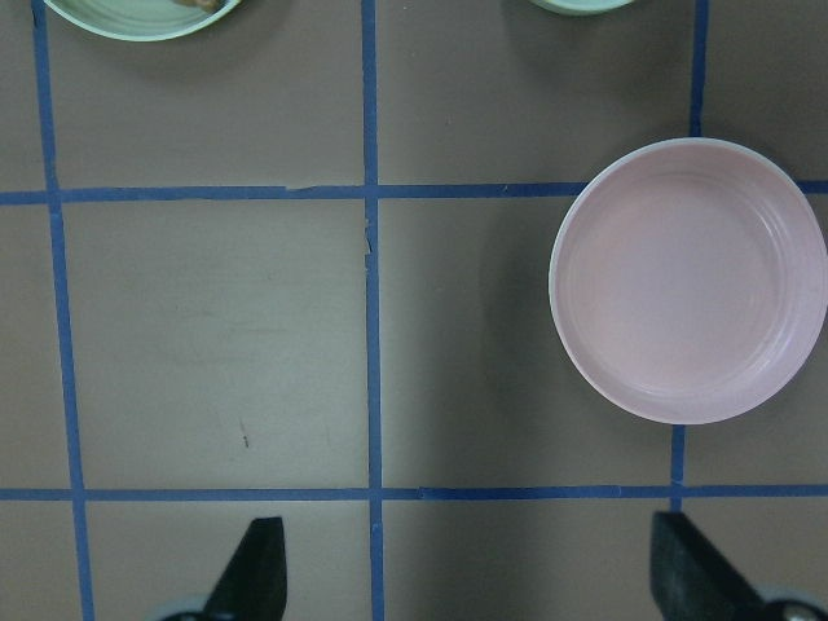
Prompt: Say the move that gets the fingers lined up with the white plate at [688, 272]. Reply in plain English.
Response: 0.19m right and 0.06m up.

Prompt: I need the approach-axis distance from the fingertips to the white plate at [688, 272]. Reply in plain English.
Response: About 0.30m.

